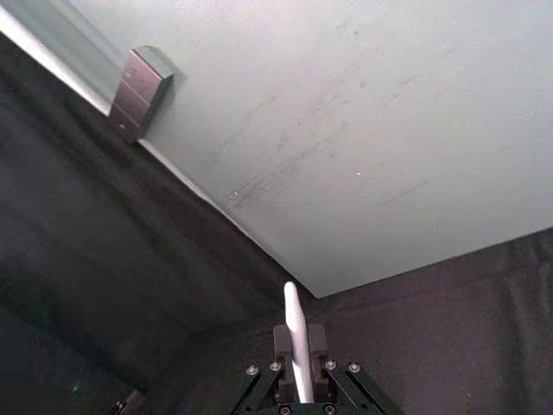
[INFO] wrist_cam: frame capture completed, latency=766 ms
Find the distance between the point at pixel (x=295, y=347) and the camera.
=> 5.8 inches
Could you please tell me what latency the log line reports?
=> 766 ms
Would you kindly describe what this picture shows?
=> A gripper holding a slender white object points toward a scuffed pale grey surface with a dark block on its edge, surrounded by black fabric.
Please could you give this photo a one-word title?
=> Gripper
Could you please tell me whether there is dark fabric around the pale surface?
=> Yes, there is.
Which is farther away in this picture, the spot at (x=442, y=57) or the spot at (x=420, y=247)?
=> the spot at (x=420, y=247)
